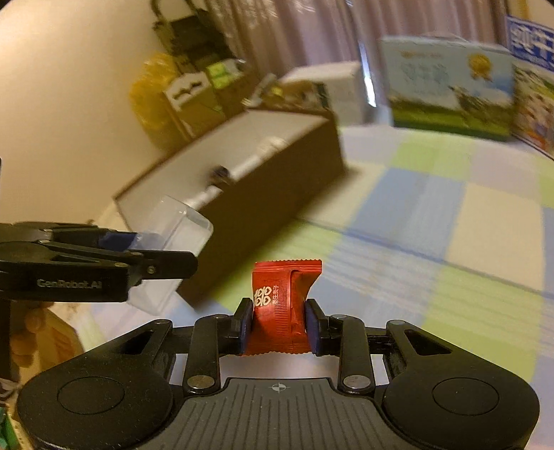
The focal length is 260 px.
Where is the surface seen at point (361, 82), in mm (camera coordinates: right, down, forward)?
(197, -337, 541)

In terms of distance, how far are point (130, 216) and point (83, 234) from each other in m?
0.312

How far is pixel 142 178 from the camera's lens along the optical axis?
17.85 inches

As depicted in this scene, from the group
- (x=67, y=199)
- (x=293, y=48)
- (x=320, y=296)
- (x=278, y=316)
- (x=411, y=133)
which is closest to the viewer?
(x=278, y=316)

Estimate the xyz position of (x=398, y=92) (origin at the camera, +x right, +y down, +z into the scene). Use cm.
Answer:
(24.8, -27.6, 45.9)

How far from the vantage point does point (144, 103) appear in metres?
1.325

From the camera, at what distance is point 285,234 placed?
0.393m

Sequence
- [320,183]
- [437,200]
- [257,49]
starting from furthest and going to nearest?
[257,49]
[320,183]
[437,200]

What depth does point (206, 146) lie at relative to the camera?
519mm

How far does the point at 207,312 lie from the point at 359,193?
28.8 centimetres

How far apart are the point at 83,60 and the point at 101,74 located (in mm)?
169

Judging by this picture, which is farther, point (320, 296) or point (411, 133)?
point (411, 133)

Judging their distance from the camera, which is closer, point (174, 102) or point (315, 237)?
point (315, 237)

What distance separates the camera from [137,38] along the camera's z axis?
1.243 m

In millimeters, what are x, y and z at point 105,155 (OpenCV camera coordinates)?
(-1067, -448, 1376)

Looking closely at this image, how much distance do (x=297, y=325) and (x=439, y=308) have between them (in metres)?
0.207

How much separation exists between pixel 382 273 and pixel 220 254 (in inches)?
7.99

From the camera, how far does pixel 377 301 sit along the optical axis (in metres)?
0.272

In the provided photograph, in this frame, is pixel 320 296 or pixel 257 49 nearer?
pixel 320 296

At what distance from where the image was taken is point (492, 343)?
184 mm

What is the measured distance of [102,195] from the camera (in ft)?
4.715

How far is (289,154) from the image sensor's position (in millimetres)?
351

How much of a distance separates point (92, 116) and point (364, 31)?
5.302 ft
